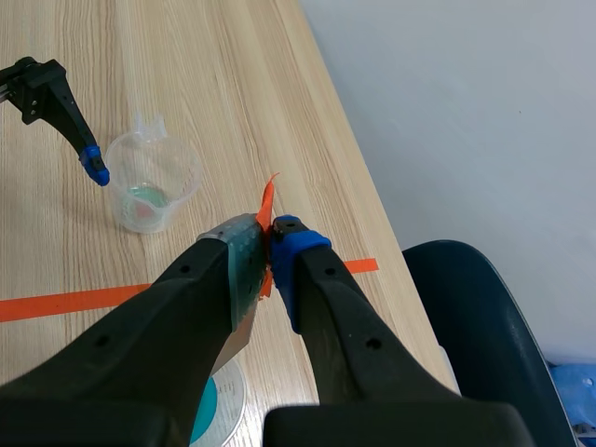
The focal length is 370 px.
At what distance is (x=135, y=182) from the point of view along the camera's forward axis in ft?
1.46

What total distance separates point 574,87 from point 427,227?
0.59 metres

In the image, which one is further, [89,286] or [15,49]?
[15,49]

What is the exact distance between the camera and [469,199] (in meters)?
1.11

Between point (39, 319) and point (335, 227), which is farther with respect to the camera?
point (335, 227)

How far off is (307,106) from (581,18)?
57.0 cm

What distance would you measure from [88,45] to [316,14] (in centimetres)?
53.0

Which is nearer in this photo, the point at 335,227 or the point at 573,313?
the point at 335,227

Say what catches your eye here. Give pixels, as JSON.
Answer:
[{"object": "empty beaker", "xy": [151, 179]}, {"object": "strip", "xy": [267, 205]}]

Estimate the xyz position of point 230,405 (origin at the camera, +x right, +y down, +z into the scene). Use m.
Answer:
(-0.077, 0.193, 0.379)

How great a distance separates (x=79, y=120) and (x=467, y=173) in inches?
39.75

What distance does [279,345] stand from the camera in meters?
0.44

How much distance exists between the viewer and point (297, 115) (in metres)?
0.64

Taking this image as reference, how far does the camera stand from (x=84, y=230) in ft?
1.28

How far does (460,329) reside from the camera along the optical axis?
576 mm

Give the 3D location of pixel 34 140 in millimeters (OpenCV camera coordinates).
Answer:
(-307, -93, 411)

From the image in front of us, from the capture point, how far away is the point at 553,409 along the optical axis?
51.0 cm

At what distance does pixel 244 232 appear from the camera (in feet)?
0.38
